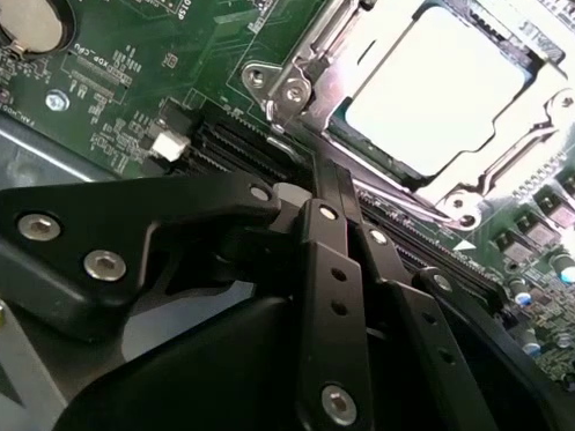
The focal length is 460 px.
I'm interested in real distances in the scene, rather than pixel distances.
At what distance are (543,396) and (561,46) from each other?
0.332 feet

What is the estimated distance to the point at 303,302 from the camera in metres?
0.084

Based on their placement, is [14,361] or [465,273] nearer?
[14,361]

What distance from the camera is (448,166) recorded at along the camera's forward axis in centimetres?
15.4

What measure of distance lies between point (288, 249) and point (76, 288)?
0.180 feet

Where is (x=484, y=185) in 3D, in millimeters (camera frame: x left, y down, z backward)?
(-69, -10, -159)

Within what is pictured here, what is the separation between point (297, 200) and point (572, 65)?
93 mm

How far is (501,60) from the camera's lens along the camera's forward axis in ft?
0.433

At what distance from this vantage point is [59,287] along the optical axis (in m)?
0.068

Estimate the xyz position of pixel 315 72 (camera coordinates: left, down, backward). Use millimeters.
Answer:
(-9, -44, -141)

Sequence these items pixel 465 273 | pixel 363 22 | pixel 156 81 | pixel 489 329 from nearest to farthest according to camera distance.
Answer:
1. pixel 489 329
2. pixel 363 22
3. pixel 156 81
4. pixel 465 273

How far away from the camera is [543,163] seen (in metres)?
0.158

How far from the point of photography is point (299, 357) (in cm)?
7.0

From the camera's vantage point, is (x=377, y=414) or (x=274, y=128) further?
(x=274, y=128)

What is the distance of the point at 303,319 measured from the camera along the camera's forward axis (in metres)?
0.079

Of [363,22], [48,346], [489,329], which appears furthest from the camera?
[363,22]

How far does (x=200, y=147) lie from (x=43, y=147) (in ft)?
0.200

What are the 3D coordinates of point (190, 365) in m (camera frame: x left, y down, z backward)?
(0.015, 0.023, -0.070)

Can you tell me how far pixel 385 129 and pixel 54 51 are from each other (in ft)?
0.355

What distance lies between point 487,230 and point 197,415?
0.146m

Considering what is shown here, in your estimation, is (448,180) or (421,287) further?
(448,180)

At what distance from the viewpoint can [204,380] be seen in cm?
6.8

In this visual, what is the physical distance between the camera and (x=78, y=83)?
154 millimetres
